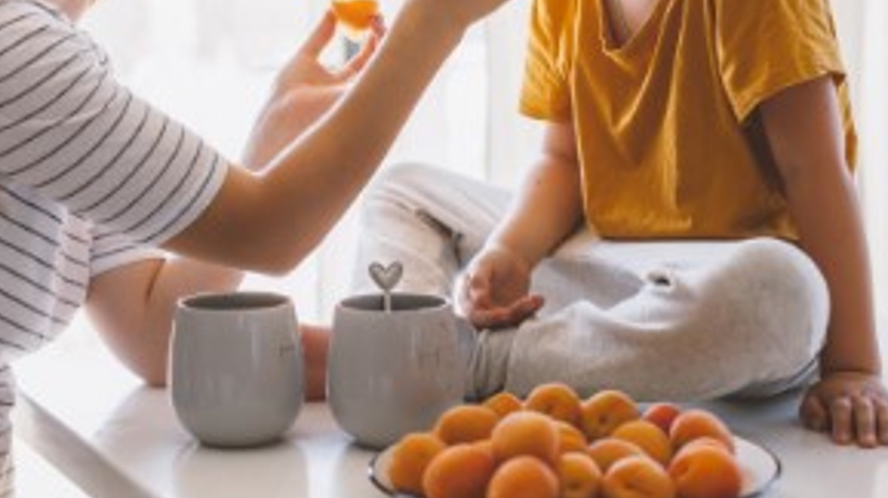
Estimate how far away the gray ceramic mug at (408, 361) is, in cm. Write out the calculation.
Edge pixels: (379, 294), (379, 449)
Physical span ≈ 9.8 cm
Apparent span = 449 − 294 = 155 px
Focal length ≈ 1770 px
Depth = focal length × physical span ÷ apparent span = 1770 × 9.8 ÷ 155 = 111.9 cm
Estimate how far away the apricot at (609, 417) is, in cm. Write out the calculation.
Edge pixels: (582, 431), (634, 400)
Physical span ≈ 3.5 cm
Apparent span = √((634 − 582)² + (431 − 400)²) = 61 px
Depth = focal length × physical span ÷ apparent span = 1770 × 3.5 ÷ 61 = 101.6 cm
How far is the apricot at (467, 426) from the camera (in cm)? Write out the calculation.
Edge pixels: (434, 427), (498, 420)
Physical span ≈ 3.6 cm
Apparent span = √((498 − 434)² + (427 − 420)²) = 64 px
Depth = focal length × physical span ÷ apparent span = 1770 × 3.6 ÷ 64 = 99.6 cm
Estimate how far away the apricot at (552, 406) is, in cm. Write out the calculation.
Edge pixels: (526, 396), (580, 416)
Physical span ≈ 3.4 cm
Apparent span = √((580 − 526)² + (416 − 396)²) = 58 px
Depth = focal length × physical span ÷ apparent span = 1770 × 3.4 ÷ 58 = 103.8 cm
